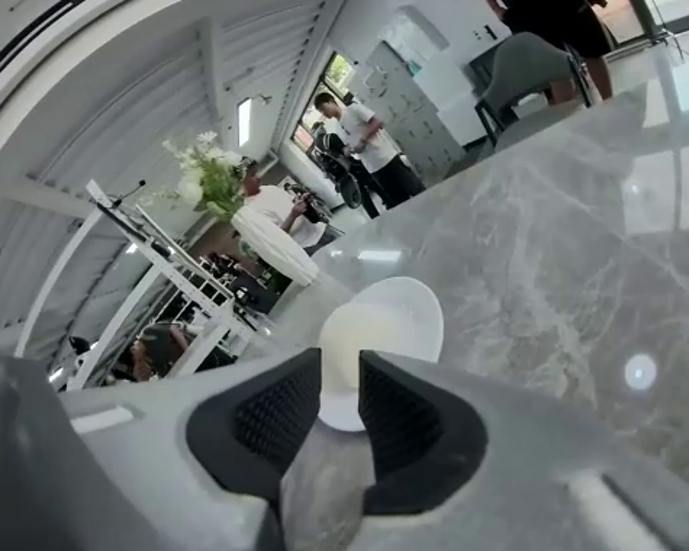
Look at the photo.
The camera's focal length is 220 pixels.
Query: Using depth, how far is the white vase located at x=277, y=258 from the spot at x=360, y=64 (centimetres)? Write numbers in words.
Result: Two hundred ninety-four centimetres.
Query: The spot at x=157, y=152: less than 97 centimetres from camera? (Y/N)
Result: N.
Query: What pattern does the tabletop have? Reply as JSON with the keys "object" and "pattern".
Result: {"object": "tabletop", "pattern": "marble-like veins"}
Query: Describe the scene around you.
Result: My gripper is over a shiny grey table, with a white dish between and beyond its black fingertips. A vase of white flowers and greenery stands on the table, and a grey chair is on the far side. Several people are in the room behind, under a sloping ceiling.
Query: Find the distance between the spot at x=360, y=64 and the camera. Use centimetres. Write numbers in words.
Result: One hundred ninety-three centimetres.
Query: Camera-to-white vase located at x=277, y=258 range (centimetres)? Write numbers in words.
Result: Forty-two centimetres.
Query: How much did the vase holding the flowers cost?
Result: I can't tell from the photo.
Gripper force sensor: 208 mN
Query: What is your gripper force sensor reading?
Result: 208 mN
